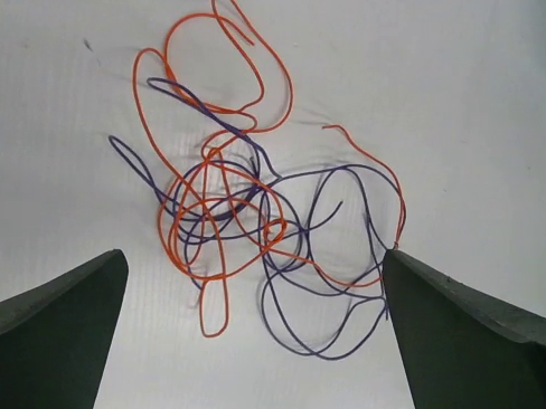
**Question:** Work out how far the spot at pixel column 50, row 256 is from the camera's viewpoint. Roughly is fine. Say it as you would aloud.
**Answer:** Twenty-six centimetres

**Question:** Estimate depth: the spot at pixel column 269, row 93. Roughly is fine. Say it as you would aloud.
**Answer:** Thirty centimetres

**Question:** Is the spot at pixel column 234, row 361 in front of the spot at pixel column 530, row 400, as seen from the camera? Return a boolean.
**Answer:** False

